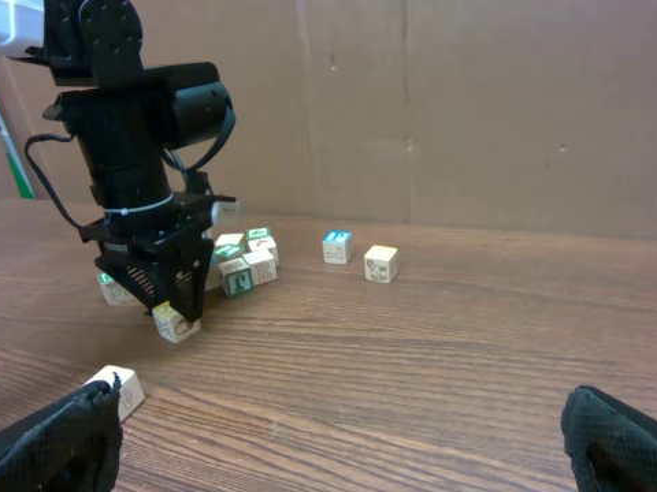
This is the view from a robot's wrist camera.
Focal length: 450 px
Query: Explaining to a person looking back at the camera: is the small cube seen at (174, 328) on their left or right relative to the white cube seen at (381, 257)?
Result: Right
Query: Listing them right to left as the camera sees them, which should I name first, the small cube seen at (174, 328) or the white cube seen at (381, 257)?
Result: The white cube
